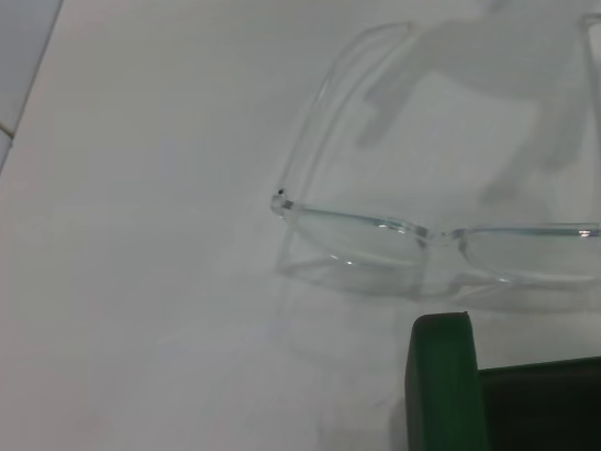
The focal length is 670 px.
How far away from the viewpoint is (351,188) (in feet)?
1.069

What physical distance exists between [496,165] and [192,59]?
203 millimetres

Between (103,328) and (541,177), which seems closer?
(541,177)

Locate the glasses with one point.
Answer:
[455,239]

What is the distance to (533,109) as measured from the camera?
1.018ft

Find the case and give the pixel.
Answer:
(444, 410)

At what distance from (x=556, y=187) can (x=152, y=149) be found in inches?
8.71

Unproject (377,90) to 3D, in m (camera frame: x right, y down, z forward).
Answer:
(0.040, -0.070, 0.350)

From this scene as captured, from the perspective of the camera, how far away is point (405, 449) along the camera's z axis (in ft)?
0.849

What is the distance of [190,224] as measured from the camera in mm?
352

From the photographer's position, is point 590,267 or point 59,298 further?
point 59,298

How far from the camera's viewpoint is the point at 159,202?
367mm

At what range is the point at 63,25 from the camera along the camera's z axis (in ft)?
1.554

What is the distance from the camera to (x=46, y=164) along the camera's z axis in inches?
16.31

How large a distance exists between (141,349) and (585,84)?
241mm

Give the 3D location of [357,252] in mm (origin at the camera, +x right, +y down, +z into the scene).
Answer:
(26, 12, 308)

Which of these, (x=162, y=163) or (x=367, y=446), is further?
(x=162, y=163)

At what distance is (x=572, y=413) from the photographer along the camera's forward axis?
0.776 feet

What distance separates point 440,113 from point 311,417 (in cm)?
15.6
